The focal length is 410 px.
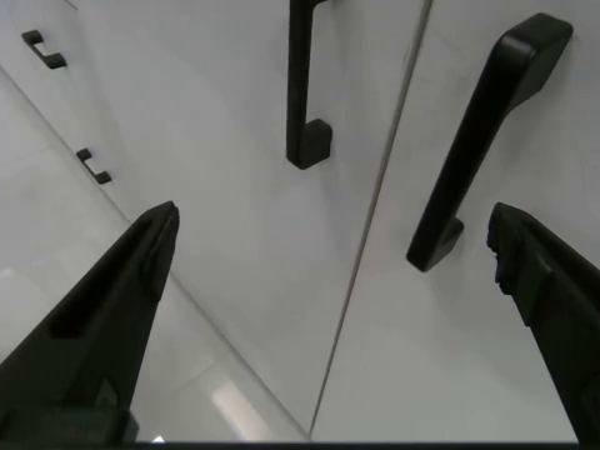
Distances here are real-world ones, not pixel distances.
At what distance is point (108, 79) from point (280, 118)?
1.052 feet

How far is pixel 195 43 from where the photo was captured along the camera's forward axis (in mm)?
264

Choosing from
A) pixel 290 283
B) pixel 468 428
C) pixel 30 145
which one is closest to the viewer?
pixel 468 428

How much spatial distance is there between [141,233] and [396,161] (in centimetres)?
10.7

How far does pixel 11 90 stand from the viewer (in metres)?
1.207

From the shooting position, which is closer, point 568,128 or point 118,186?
point 568,128

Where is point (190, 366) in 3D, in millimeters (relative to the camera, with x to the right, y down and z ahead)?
(-190, 247, 709)

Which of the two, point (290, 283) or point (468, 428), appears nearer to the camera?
point (468, 428)

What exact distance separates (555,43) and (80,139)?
2.711 ft

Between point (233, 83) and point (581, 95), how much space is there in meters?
0.193

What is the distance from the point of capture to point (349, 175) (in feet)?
0.662

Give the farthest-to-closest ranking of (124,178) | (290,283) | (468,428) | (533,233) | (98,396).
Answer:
(124,178)
(290,283)
(468,428)
(533,233)
(98,396)

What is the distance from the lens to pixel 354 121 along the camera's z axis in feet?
0.590

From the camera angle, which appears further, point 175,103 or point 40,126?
point 40,126

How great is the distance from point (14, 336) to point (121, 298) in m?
0.813

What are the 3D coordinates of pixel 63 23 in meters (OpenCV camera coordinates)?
(-0.275, -0.235, 0.474)

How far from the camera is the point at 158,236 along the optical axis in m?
0.109

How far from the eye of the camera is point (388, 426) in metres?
0.325

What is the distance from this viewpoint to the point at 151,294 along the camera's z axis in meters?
0.106

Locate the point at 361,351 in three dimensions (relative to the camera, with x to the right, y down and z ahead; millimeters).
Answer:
(45, 92, 293)

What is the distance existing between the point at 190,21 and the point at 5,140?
3.541 ft

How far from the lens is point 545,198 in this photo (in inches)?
4.94

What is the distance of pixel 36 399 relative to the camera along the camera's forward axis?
0.215 feet
